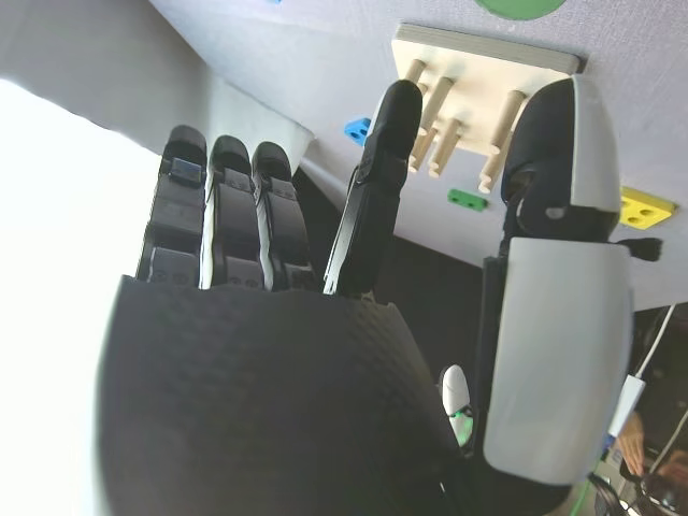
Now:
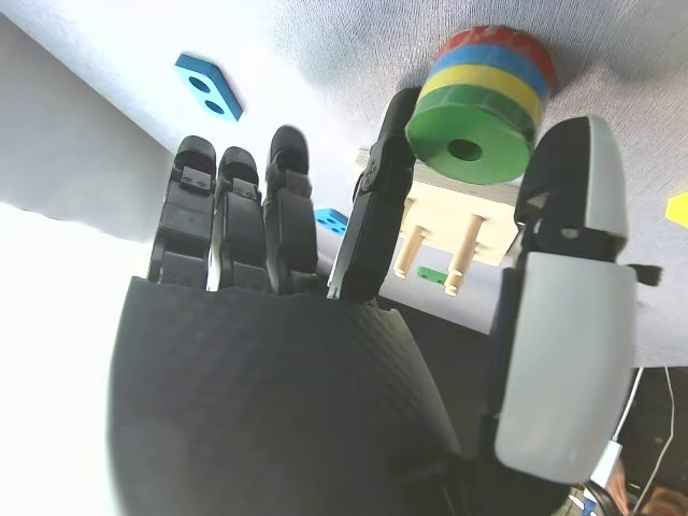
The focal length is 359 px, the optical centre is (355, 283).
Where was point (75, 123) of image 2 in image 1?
[115, 24]
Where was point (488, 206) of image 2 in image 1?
[531, 75]
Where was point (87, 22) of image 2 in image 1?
out of view
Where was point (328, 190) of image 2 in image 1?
[363, 91]
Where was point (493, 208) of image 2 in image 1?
[536, 76]
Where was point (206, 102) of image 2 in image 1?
out of view
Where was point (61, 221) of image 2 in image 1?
[103, 129]
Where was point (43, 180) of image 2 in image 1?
[86, 82]
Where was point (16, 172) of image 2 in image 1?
[61, 71]
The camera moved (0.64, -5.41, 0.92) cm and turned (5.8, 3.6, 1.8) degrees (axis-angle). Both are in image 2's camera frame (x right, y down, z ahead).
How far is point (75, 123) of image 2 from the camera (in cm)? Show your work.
Match in image 1: (115, 24)
Lens distortion: too large to triangulate
Estimated depth ≈ 32.3 cm
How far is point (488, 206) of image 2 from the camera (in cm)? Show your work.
Match in image 1: (531, 75)
Lens distortion: small
With the camera's turn undone = (531, 75) rotated by (-5.8, -3.6, -1.8) degrees = (490, 121)
Disparity in y = 121 - 206 = -85 px
Pixels from centre = 121 - 283 = -162 px
Depth = (focal length * move down - pixels from centre * move ahead) / disparity = (359 * (-5.41) - (-162) * 0.92) / (-85) = (-1942.19 - (-149.04)) / (-85) = -1793.15 / (-85) = 21.1 cm
